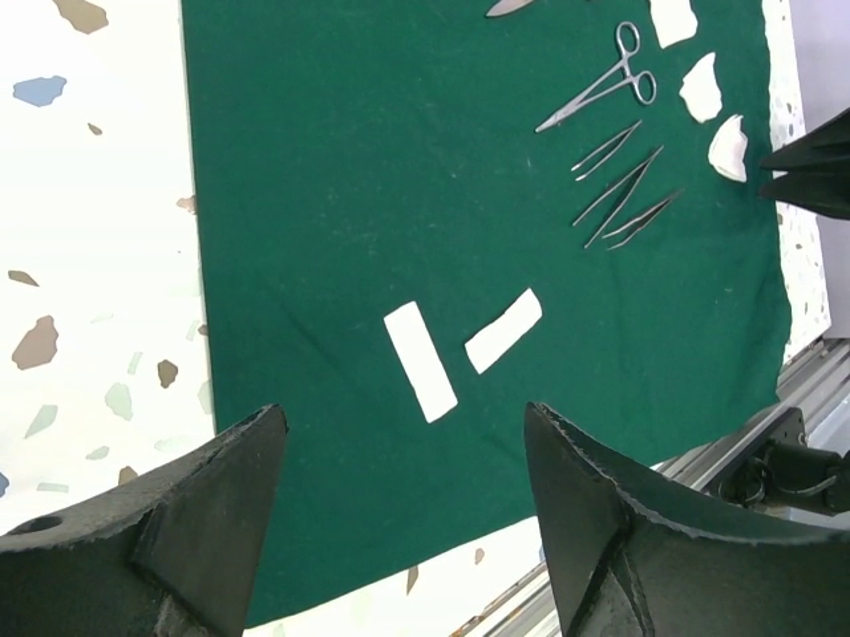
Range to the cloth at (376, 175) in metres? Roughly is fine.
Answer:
0.29m
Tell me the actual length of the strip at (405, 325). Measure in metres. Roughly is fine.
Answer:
0.07m
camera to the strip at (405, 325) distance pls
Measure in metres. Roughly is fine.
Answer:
0.30m
